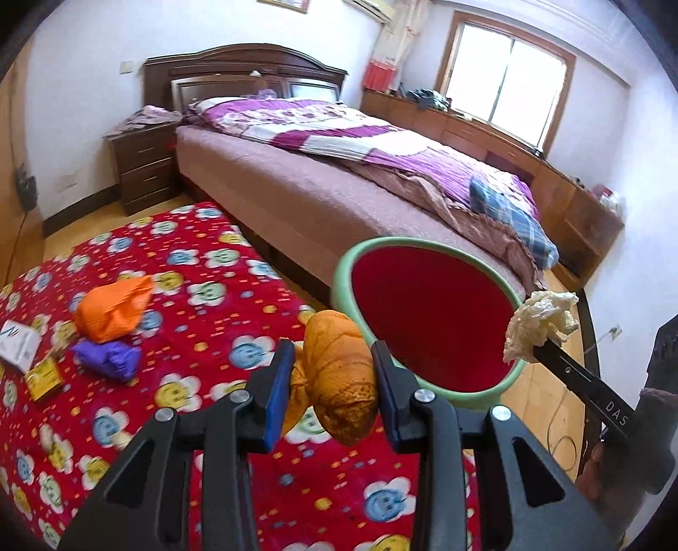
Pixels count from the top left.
1. The yellow-brown wad seen at (339, 373) — depth (centimetres)?
9.4
2. Of the red bin seen at (428, 318) and point (501, 318), which one is farther from the camera?
red bin seen at (428, 318)
3. From the camera, how far is the headboard seen at (241, 71) (centimetres)?
144.8
4. What depth would a depth sensor at the camera report for the worktop seen at (203, 296) (centimetres)?
23.8
5. Would you say point (206, 84) sits under 50cm away from the camera? Write 1 for yes and 0 for no.
0
6. Check which of point (223, 387) and point (389, 98) is farther from the camera.
point (389, 98)
7. point (193, 404) or point (437, 85) nearer to camera
point (193, 404)
